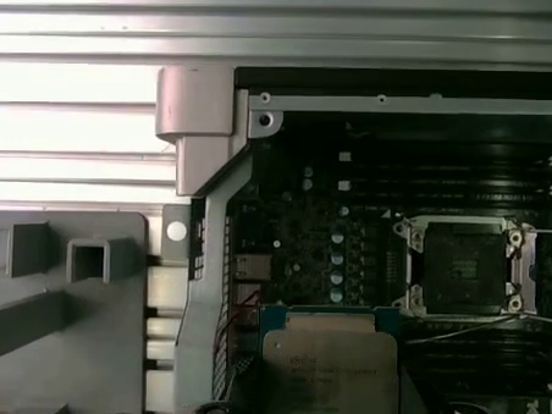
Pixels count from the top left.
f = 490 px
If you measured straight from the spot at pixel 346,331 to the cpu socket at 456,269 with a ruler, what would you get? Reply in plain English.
It's about 216 millimeters.

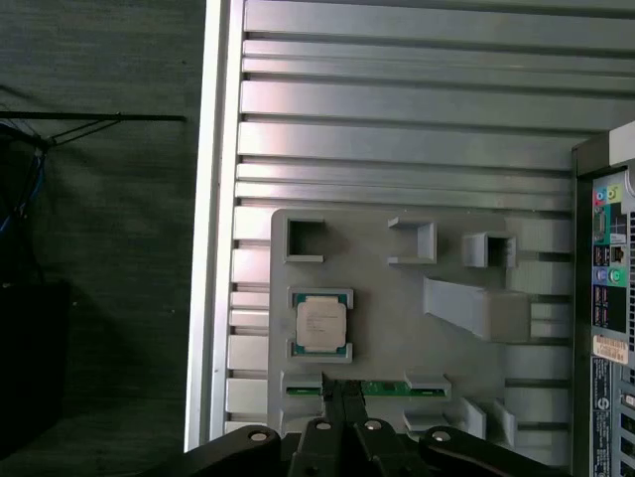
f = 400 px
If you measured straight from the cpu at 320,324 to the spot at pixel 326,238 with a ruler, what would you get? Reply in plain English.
It's about 77 millimeters.

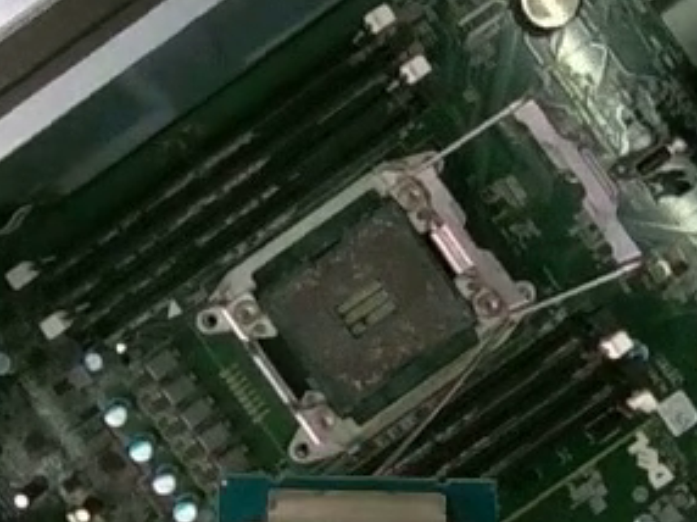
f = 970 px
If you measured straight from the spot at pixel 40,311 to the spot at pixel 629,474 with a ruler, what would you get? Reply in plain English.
It's about 214 millimeters.

